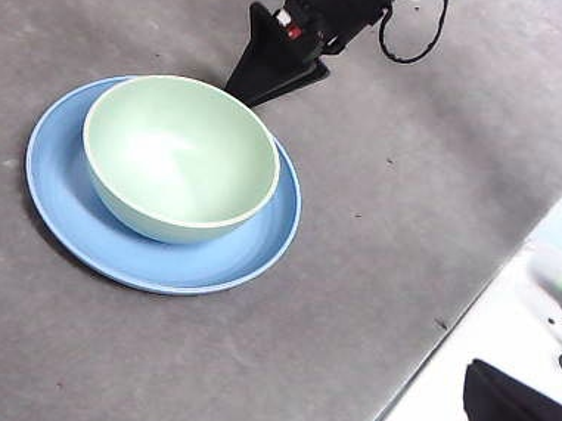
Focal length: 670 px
gripper tip distance to the plate at column 67, row 197 (cm) ... 35.9
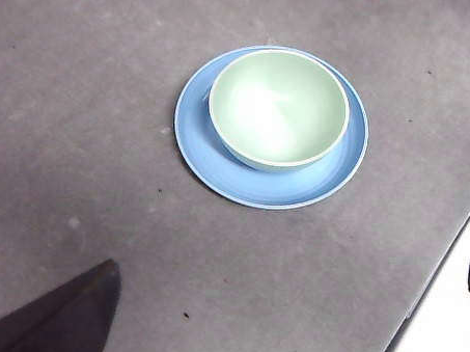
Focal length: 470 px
gripper tip distance to the bowl at column 279, row 108 (cm) ... 39.9
